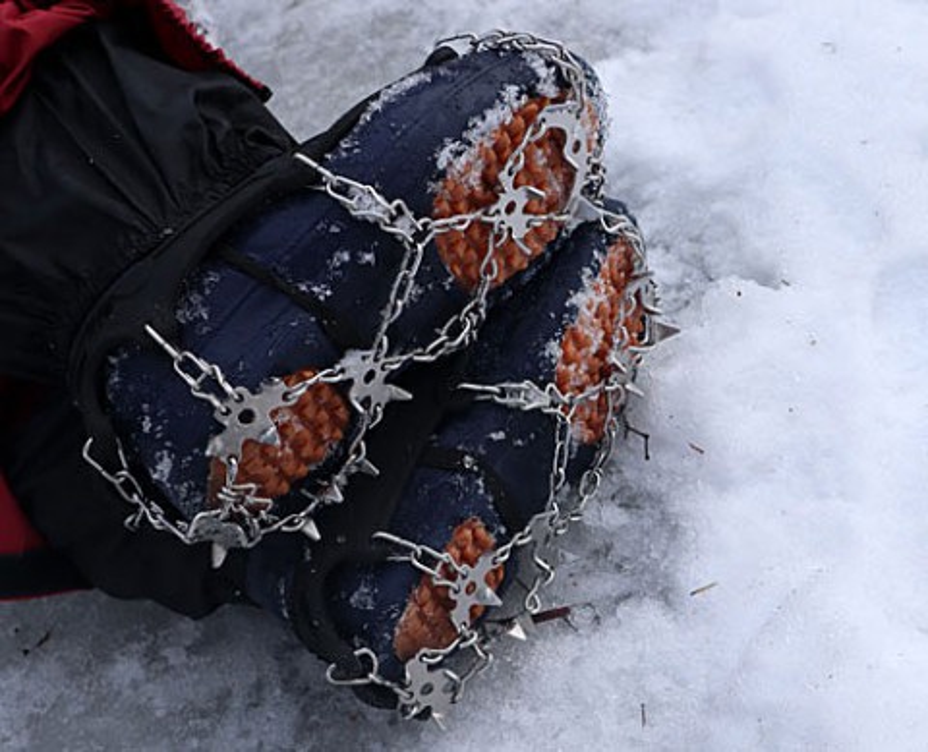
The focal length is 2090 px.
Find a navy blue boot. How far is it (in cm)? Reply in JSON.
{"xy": [476, 480], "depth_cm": 99.6}
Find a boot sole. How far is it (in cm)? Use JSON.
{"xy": [463, 263], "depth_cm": 99.2}
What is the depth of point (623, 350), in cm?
106.8
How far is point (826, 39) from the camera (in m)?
1.305
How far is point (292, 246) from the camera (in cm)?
95.1
